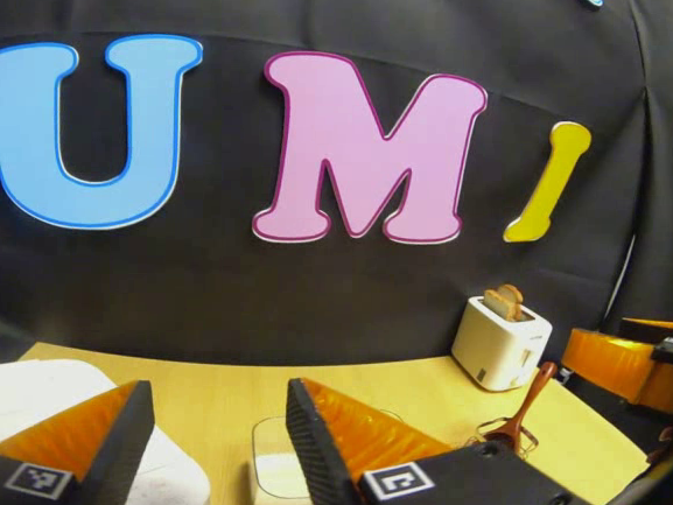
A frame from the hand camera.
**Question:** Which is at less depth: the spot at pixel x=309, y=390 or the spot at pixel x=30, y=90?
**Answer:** The spot at pixel x=309, y=390

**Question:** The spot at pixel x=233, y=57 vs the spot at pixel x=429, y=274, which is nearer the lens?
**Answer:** The spot at pixel x=233, y=57

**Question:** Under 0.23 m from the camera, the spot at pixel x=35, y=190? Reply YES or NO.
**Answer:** NO

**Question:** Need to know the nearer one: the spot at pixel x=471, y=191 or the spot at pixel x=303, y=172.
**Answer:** The spot at pixel x=303, y=172

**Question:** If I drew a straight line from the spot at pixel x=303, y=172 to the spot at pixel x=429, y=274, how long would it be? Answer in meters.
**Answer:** 0.327 m

